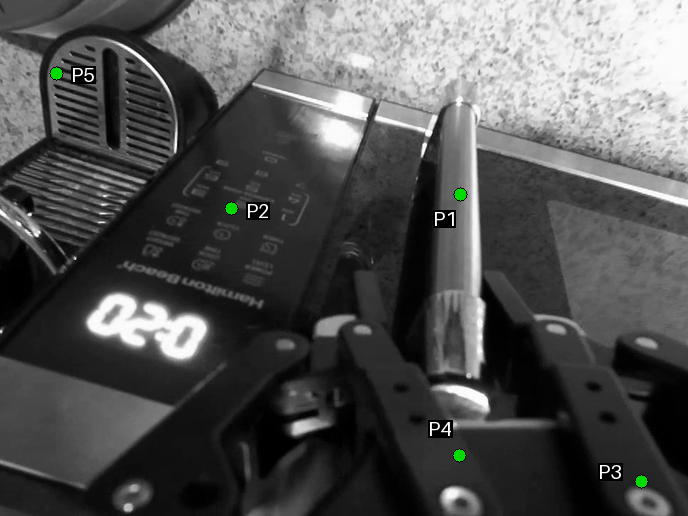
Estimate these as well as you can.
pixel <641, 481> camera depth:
2.9 in
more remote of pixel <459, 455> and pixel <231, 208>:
pixel <231, 208>
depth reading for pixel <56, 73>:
12.6 in
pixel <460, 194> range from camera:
7.7 in
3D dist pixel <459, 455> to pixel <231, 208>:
6.2 in
